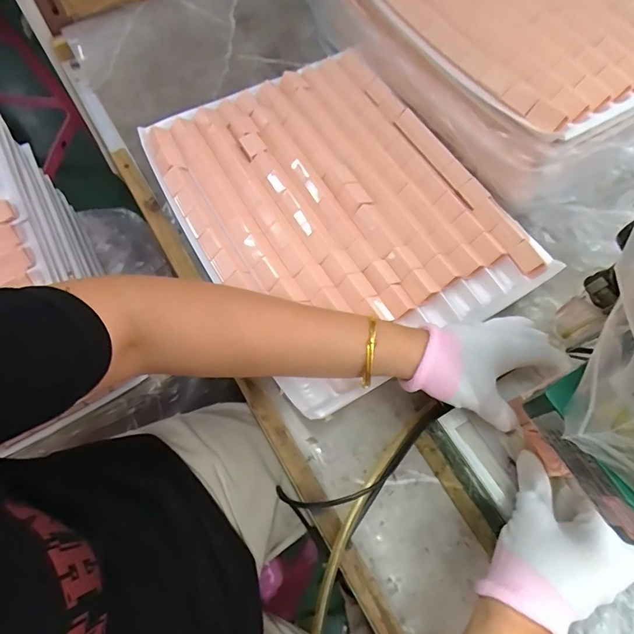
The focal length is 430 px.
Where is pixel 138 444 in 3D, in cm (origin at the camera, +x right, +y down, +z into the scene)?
(-17.9, 12.8, 43.6)

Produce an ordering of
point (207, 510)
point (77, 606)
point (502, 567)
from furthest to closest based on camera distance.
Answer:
point (207, 510) → point (502, 567) → point (77, 606)

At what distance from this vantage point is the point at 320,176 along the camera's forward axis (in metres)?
0.488

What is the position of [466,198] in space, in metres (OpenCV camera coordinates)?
(0.164, -0.130, 0.478)

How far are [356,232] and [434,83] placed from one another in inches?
7.38

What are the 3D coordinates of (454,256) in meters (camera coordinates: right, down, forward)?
(0.142, -0.063, 0.446)

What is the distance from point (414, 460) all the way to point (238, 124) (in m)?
0.418

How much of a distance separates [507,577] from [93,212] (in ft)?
2.592

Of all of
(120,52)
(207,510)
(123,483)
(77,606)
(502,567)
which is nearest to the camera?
(77,606)

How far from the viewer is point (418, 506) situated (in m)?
0.396

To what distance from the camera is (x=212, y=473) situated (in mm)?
468

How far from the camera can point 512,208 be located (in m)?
0.504

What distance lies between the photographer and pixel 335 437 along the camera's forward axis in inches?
16.49

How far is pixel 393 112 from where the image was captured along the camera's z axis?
21.05 inches

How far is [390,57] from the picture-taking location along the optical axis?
518 millimetres

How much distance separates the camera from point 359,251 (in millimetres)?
447

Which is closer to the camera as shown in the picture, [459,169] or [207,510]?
[207,510]

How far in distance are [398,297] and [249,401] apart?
0.174 m

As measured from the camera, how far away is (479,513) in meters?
0.395

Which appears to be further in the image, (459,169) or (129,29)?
(129,29)

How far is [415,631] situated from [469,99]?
49.8 centimetres

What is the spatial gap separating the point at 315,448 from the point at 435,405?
0.119m

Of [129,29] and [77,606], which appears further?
[129,29]
